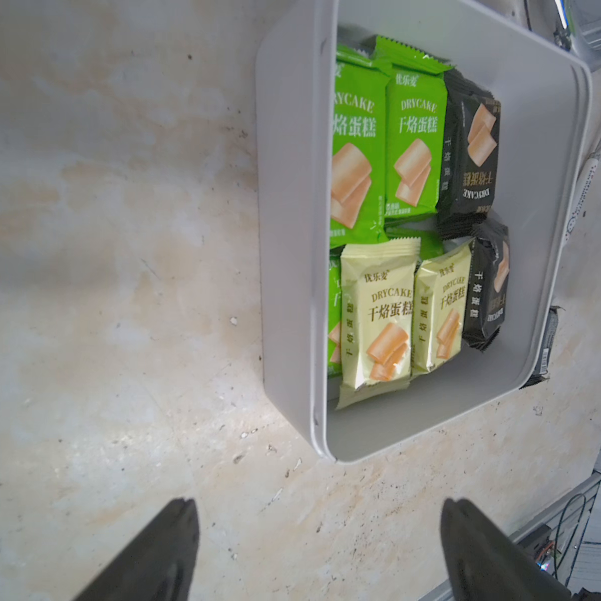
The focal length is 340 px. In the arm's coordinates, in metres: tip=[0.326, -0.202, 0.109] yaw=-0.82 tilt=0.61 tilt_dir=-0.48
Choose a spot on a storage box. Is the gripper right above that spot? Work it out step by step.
Storage box: at (540, 82)
Spot straight below the gripper: (205, 374)
Gap right in the image ≈ 0.187 m
Gap up in the image ≈ 0.139 m
Image right, in the arm's axes = (cos(yaw), sin(yaw)) = (cos(-0.82), sin(-0.82)) = (0.682, -0.731)
Image up, in the arm's axes = (-sin(yaw), cos(yaw)) = (0.731, 0.682)
Move = gap right × image right + gap up × image up = 0.187 × (0.682, -0.731) + 0.139 × (0.731, 0.682) = (0.229, -0.042) m
New position = tip + move = (0.326, -0.202) + (0.229, -0.042) = (0.555, -0.244) m
Length of the move = √(0.229² + (-0.042)²) = 0.233 m
Lined up (within 0.02 m)? 0.233 ≥ 0.02, so no
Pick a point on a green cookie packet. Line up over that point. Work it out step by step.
Green cookie packet: at (356, 224)
Spot straight below the gripper: (205, 374)
Gap right in the image ≈ 0.063 m
Gap up in the image ≈ 0.069 m
Image right, in the arm's axes = (cos(yaw), sin(yaw)) = (cos(-0.82), sin(-0.82)) = (0.682, -0.731)
Image up, in the arm's axes = (-sin(yaw), cos(yaw)) = (0.731, 0.682)
Move = gap right × image right + gap up × image up = 0.063 × (0.682, -0.731) + 0.069 × (0.731, 0.682) = (0.093, 0.001) m
New position = tip + move = (0.326, -0.202) + (0.093, 0.001) = (0.419, -0.201) m
Length of the move = √(0.093² + 0.001²) = 0.093 m
Lined up before the move (within 0.02 m)? 0.093 ≥ 0.02, so no
